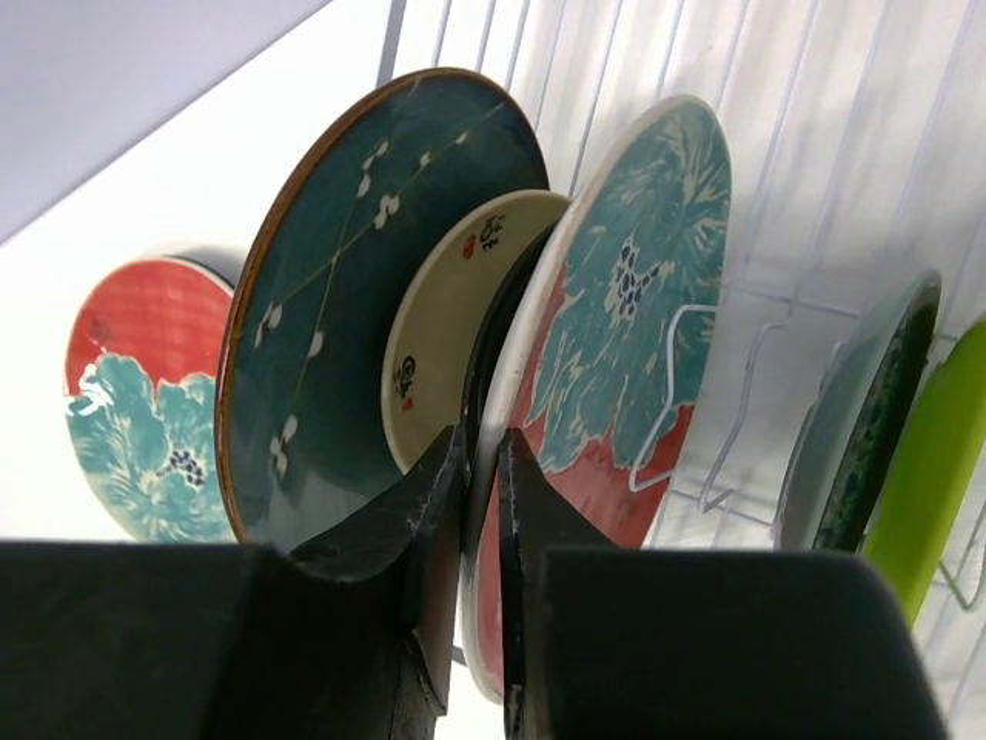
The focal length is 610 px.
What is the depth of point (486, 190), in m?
0.261
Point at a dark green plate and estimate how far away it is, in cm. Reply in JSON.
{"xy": [863, 417], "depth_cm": 17.5}
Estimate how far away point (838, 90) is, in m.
0.289
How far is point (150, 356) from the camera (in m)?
0.447
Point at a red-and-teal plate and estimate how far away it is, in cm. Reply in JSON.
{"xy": [632, 309], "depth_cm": 21.7}
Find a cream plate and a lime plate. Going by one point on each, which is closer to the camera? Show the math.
Cream plate: pixel (455, 326), depth ≈ 25.2 cm
Lime plate: pixel (940, 447), depth ≈ 17.1 cm
Comparison: 17.1 < 25.2
Closer: lime plate
